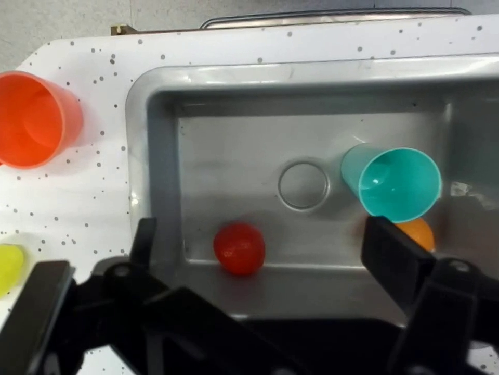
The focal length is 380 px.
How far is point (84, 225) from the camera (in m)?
0.278
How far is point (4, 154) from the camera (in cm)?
23.6
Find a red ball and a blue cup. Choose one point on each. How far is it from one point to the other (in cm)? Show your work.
Red ball: pixel (238, 245), depth ≈ 29.4 cm
Blue cup: pixel (391, 176), depth ≈ 26.8 cm
Offset in the image plane ≈ 11.7 cm
Depth offset = 29.4 − 26.8 = 2.6 cm
Total distance = √(offset in the image plane² + depth offset²) = √(11.7² + 2.6²) = 12.0 cm
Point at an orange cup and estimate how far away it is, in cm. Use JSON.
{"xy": [28, 115], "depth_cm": 25.8}
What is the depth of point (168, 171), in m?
0.295
